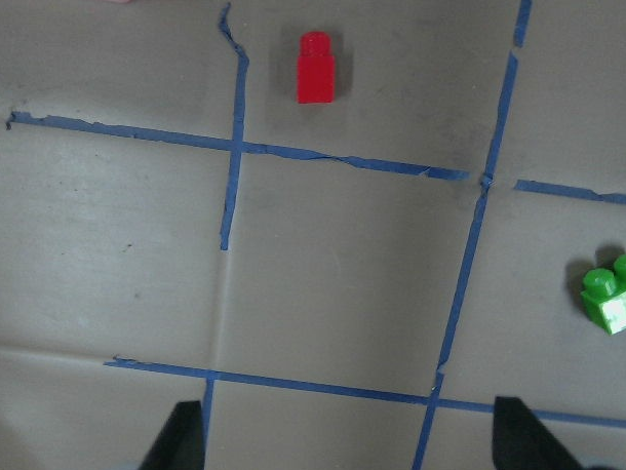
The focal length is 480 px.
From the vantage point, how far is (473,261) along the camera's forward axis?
473 millimetres

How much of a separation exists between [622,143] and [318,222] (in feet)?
0.962

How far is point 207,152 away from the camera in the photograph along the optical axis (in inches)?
17.57

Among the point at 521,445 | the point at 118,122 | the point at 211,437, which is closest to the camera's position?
the point at 521,445

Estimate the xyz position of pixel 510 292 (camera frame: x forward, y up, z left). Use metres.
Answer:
(0.481, -0.058, -0.199)

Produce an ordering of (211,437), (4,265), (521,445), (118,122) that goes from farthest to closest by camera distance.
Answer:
(211,437)
(4,265)
(118,122)
(521,445)

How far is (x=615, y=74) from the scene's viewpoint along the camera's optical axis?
431 millimetres

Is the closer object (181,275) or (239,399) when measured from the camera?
(181,275)

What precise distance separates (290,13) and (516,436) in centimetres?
38.8

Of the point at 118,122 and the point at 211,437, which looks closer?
the point at 118,122

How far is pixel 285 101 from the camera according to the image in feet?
1.429

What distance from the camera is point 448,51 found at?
0.426 metres

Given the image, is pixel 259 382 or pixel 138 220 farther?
pixel 259 382

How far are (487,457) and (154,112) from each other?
503 millimetres

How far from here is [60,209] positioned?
0.459m

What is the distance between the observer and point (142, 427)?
517mm

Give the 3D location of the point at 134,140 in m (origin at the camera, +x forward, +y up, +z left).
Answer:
(0.443, 0.088, 0.165)

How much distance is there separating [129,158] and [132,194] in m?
0.034

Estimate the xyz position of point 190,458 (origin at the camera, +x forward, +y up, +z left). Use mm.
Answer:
(130, -61, 34)

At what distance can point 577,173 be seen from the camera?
1.485 feet

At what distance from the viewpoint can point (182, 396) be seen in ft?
1.666

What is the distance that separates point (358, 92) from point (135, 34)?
0.668ft

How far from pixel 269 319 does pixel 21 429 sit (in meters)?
0.304
